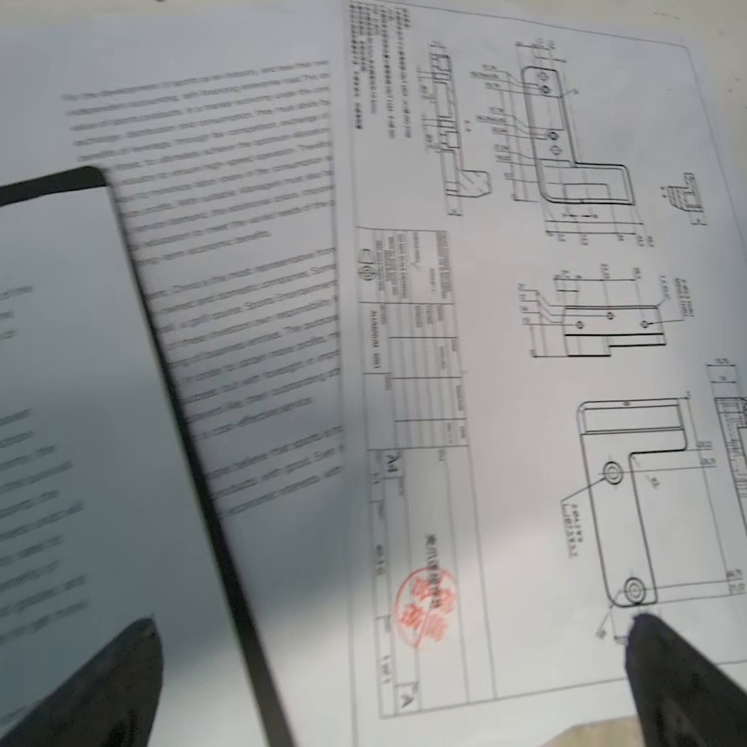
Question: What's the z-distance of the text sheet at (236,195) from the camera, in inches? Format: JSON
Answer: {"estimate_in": 7.2}

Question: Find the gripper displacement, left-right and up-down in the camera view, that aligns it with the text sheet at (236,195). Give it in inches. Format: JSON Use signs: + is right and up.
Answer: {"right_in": -2.3, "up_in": 2.3}

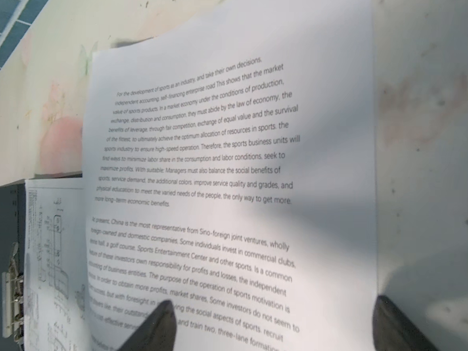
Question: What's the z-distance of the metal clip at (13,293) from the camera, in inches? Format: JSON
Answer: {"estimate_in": 13.4}

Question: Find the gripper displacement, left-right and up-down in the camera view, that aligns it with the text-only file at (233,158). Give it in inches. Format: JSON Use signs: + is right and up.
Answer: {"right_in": -0.7, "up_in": 1.0}

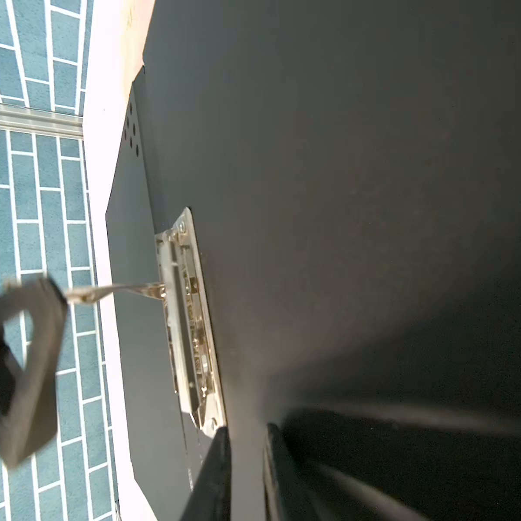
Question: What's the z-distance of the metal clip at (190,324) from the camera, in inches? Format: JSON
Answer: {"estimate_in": 5.5}

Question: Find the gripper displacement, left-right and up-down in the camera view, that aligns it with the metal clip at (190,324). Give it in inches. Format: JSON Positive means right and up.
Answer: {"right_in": -0.9, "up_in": 0.1}

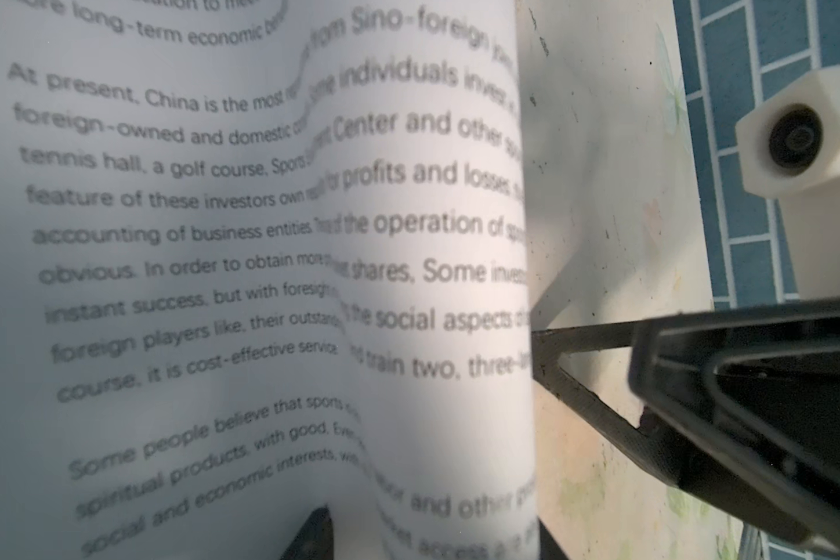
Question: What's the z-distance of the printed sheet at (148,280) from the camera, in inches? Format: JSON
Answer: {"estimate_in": 3.0}

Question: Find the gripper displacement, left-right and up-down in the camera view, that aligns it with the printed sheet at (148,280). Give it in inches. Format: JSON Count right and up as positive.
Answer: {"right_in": -2.1, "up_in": 2.2}

